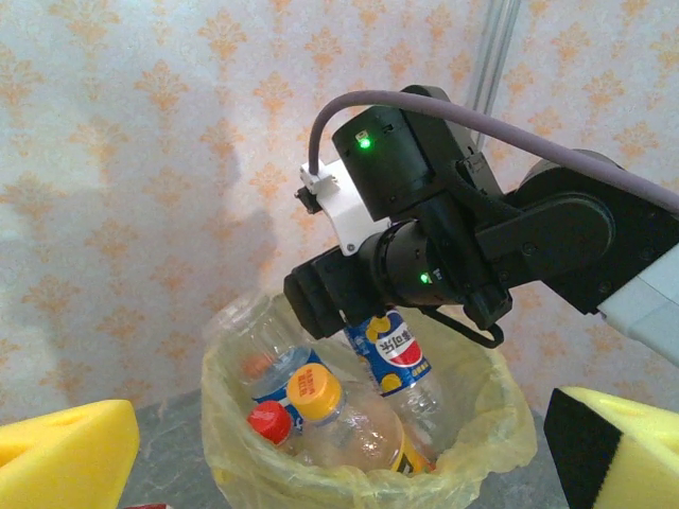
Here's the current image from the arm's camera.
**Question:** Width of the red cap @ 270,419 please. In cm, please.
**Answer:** Best guess: 3.1 cm.

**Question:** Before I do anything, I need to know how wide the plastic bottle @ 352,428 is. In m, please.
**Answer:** Around 0.066 m, I'd say.

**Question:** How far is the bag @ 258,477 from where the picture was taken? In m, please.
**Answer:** The bag @ 258,477 sits about 0.281 m away.

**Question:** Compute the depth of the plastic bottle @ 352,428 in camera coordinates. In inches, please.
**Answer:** Approximately 10.8 in.

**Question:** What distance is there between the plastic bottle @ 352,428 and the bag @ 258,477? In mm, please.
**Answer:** Around 74 mm, point to point.

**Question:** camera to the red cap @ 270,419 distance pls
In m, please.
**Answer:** Somewhere near 0.297 m.

